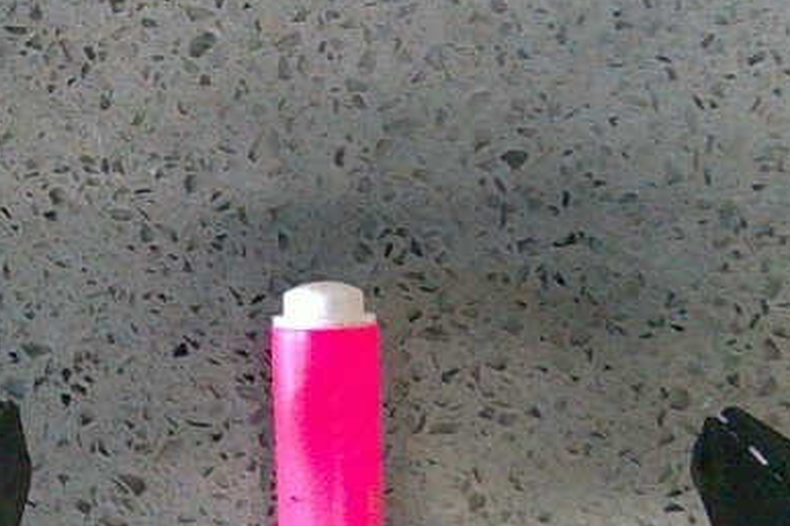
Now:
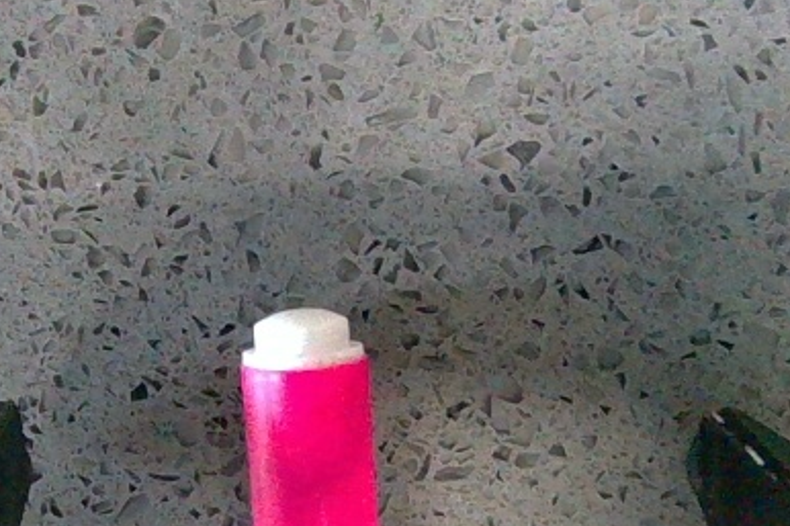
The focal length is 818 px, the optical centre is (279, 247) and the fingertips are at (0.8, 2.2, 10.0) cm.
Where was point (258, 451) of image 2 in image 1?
[283, 399]
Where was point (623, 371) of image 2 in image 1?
[591, 347]
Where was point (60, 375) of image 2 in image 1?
[112, 333]
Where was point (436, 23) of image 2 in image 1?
[446, 48]
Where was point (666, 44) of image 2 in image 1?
[636, 74]
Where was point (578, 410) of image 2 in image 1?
[552, 378]
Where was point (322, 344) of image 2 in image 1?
[340, 313]
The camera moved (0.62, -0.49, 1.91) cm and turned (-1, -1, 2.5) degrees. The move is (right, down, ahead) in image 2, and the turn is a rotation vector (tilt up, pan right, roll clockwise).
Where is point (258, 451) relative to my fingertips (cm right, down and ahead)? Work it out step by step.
Match in image 1: (283, 399)
Lens distortion: small
Corrected for the turn = (283, 399) rotated by (1, 1, -2.5) degrees = (304, 384)
Disparity in y = 384 - 451 = -67 px
Pixels from centre = 384 - 247 = 137 px
Depth = (focal length * move down - pixels from centre * move ahead) / disparity = (818 * (-0.49) - 137 * 1.91) / (-67) = (-400.82 - 261.67) / (-67) = -662.49 / (-67) = 9.9 cm
Right of the camera = (x - centre x) * depth / focal length = (258 - 279) * 9.9 / 818 = -0.3 cm
Down from the camera = (y - centre y) * depth / focal length = (451 - 247) * 9.9 / 818 = 2.5 cm
From the fingertips = (right, down, depth) - fingertips = (-0.3, 2.5, 9.9) - (0.8, 2.2, 10.0) = (-1.1, 0.3, -0.1) cm
Between the fingers? yes
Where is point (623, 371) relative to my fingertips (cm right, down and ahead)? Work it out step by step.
Match in image 1: (591, 347)
Lens distortion: small
Corrected for the turn = (591, 347) rotated by (1, 1, -2.5) degrees = (611, 319)
Disparity in y = 319 - 371 = -52 px
Pixels from centre = 319 - 247 = 72 px
Depth = (focal length * move down - pixels from centre * move ahead) / disparity = (818 * (-0.49) - 72 * 1.91) / (-52) = (-400.82 - 137.52) / (-52) = -538.34 / (-52) = 10.4 cm
Right of the camera = (x - centre x) * depth / focal length = (623 - 279) * 10.4 / 818 = 4.4 cm
Down from the camera = (y - centre y) * depth / focal length = (371 - 247) * 10.4 / 818 = 1.6 cm
From the fingertips = (right, down, depth) - fingertips = (4.4, 1.6, 10.4) - (0.8, 2.2, 10.0) = (3.6, -0.6, 0.4) cm
Between the fingers? maybe
